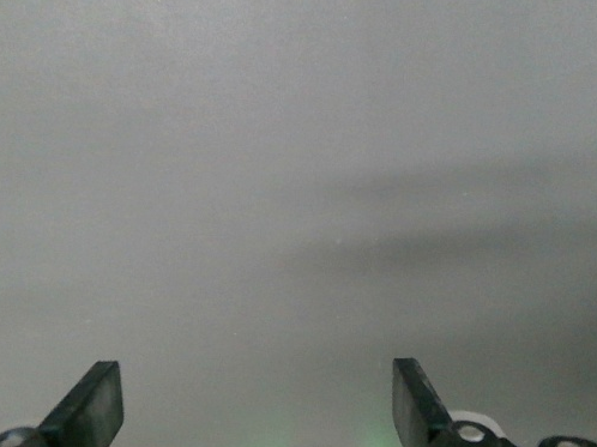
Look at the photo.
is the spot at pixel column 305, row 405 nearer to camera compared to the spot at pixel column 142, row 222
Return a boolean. False
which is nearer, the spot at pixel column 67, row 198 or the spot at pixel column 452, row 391 The spot at pixel column 67, row 198
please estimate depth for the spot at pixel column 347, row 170 0.535m
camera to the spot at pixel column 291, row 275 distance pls 0.577m
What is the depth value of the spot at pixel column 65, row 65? 0.497m
